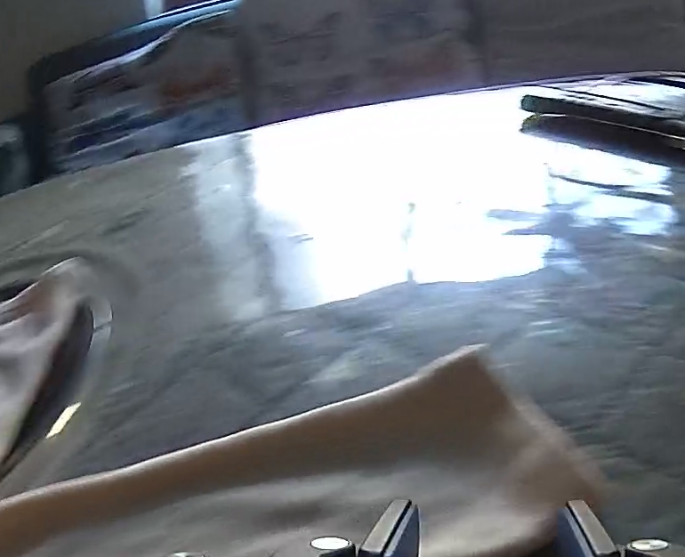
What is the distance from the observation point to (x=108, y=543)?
196mm

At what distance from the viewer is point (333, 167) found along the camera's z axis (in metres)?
0.464

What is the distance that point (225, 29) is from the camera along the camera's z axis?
5.759 feet

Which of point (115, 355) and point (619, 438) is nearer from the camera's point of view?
point (619, 438)

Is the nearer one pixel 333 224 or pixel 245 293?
pixel 245 293

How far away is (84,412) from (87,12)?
79.52 inches

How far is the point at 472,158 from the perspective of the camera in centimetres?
43.0

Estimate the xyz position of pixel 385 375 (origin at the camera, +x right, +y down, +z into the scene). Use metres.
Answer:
(0.016, 0.037, 0.251)

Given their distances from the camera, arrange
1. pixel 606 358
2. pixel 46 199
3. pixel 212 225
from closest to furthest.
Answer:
pixel 606 358, pixel 212 225, pixel 46 199

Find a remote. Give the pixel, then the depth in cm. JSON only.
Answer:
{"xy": [621, 114], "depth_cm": 41.6}

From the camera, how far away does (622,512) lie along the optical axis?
0.169 m

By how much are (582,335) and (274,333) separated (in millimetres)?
133

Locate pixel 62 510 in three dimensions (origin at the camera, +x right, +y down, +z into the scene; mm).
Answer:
(-99, 74, 202)

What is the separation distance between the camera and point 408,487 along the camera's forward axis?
190 mm

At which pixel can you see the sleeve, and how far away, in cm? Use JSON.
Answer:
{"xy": [397, 451], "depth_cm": 20.1}

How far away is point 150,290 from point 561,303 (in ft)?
0.723

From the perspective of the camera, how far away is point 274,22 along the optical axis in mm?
1723

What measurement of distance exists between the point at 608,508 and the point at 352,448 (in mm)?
81

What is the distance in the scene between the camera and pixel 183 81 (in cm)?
176.2
